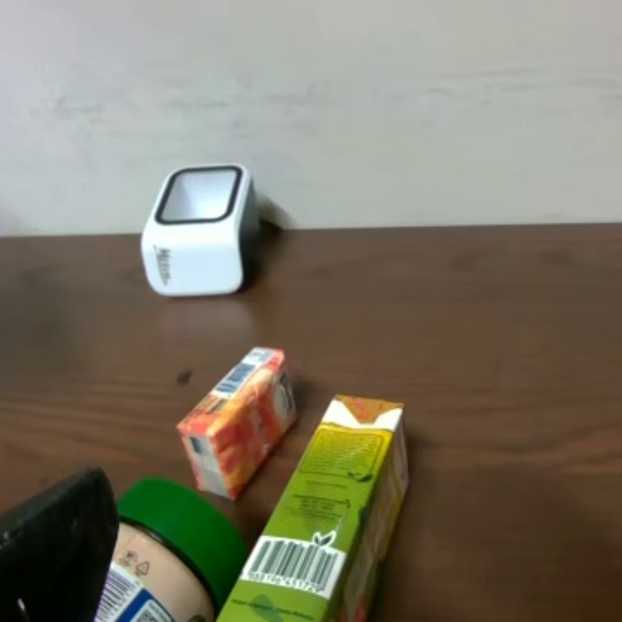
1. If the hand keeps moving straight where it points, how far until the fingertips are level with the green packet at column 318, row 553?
about 7.9 cm
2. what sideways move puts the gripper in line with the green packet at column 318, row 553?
left by 2.6 cm
